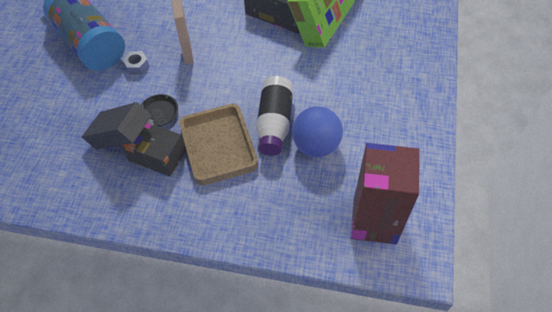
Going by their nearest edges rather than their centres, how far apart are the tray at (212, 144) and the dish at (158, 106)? 1.3 centimeters
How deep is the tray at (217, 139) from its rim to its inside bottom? 1.0 centimeters
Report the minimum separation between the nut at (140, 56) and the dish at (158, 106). 5.2 centimeters
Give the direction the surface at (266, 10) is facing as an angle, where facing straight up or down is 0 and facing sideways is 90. 90 deg
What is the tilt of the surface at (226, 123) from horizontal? 0 deg
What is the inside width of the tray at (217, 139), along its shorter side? 7.6 centimeters
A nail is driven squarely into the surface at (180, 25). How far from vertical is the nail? 90 deg
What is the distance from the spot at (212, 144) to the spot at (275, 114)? 9.7 centimeters
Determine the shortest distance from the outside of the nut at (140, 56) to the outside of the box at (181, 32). 5.3 centimeters
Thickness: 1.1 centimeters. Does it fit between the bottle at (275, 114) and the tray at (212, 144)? no
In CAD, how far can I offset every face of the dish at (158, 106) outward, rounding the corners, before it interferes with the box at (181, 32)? 6.8 centimeters
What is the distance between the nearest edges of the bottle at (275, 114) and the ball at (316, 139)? 0.6 centimeters
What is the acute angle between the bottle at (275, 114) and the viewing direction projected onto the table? 8 deg
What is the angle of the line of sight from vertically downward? 32 deg
